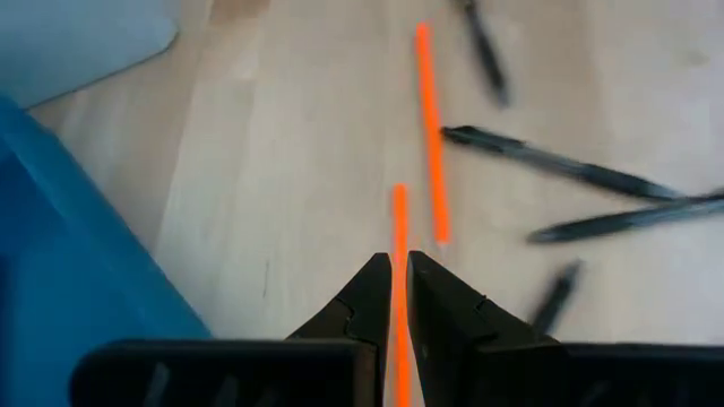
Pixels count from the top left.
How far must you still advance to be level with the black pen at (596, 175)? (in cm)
~11 centimetres.
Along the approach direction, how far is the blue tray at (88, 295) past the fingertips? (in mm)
~90 millimetres.
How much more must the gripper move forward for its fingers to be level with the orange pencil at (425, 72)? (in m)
~0.17 metres.
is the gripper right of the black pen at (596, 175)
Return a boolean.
False
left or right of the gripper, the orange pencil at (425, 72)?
Right.
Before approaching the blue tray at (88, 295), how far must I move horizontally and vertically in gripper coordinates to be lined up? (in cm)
Left by 18 centimetres / down by 7 centimetres.
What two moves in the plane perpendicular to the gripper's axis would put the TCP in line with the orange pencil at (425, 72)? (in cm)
Right by 3 centimetres / up by 6 centimetres.
